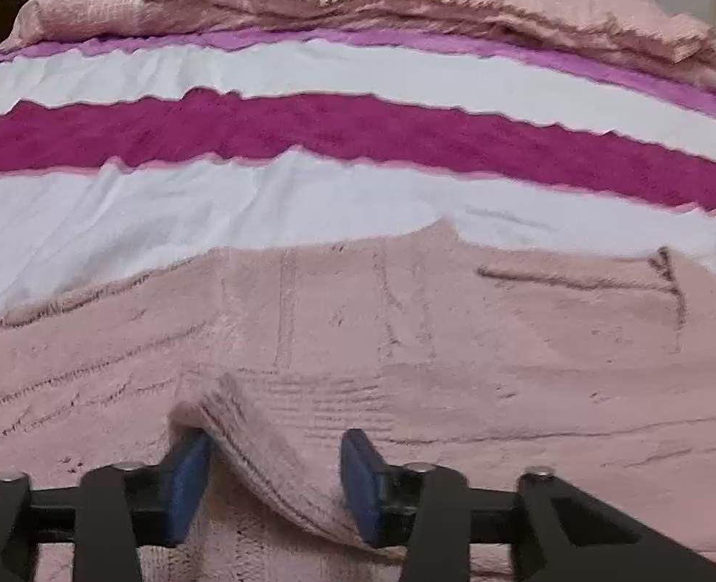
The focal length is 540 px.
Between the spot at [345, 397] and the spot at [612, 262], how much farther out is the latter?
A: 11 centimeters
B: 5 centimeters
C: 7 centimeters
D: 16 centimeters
A
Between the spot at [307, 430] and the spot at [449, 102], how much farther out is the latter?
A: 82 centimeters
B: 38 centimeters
B
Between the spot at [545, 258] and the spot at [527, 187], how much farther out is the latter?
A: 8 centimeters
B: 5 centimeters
A
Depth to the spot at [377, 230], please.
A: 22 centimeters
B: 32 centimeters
B
